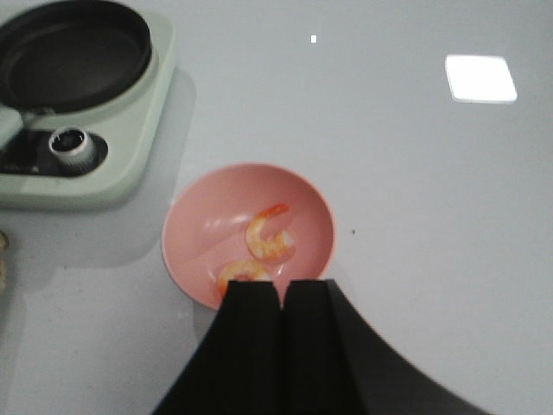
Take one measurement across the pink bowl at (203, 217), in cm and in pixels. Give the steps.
Physical size ≈ 13.2 cm
Opposite edges: (162, 244), (333, 224)
Size in the image = √((333 − 162)² + (244 − 224)²) = 172 px
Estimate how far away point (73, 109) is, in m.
0.39
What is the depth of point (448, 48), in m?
0.54
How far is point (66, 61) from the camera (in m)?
0.44
